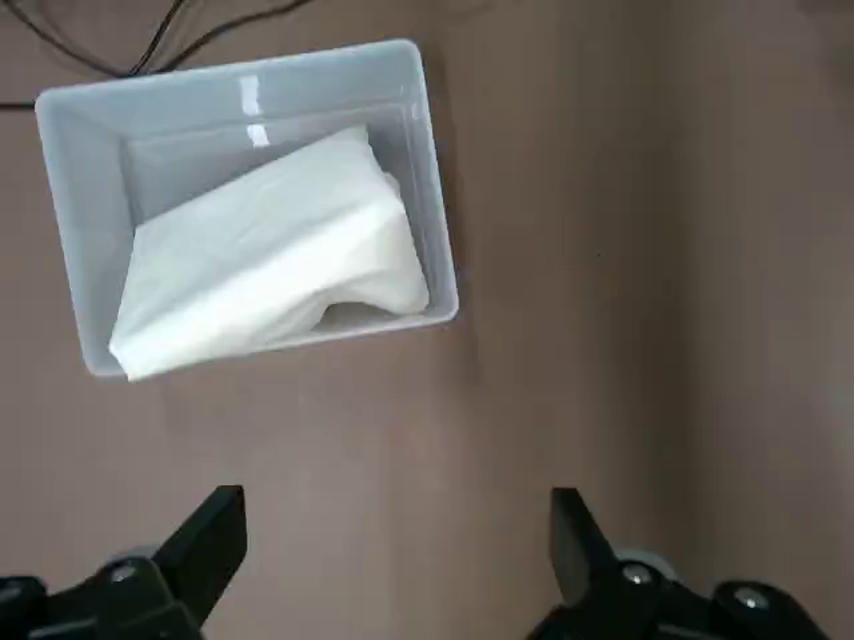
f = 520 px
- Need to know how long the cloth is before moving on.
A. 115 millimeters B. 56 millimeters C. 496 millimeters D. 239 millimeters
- D
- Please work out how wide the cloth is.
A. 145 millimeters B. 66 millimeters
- A
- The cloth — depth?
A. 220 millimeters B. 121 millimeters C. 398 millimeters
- C
